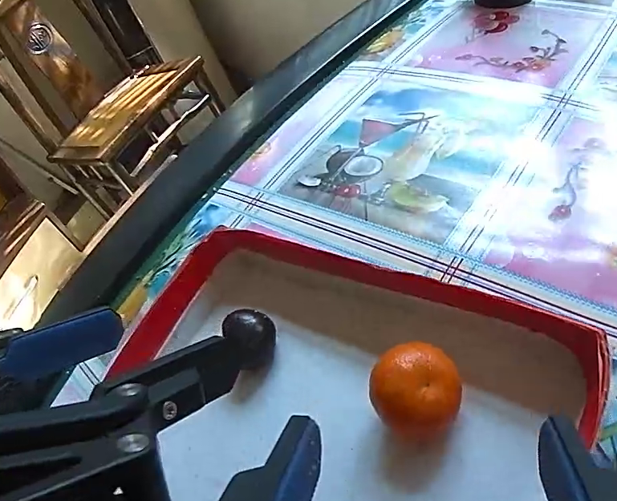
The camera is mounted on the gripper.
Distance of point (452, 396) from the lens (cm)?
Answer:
15.7cm.
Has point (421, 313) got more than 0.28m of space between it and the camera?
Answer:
No.
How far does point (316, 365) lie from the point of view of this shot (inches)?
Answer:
8.3in.
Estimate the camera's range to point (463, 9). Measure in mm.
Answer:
394mm.
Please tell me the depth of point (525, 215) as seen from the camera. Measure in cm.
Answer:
22.3cm.
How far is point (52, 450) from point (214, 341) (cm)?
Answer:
6.5cm.
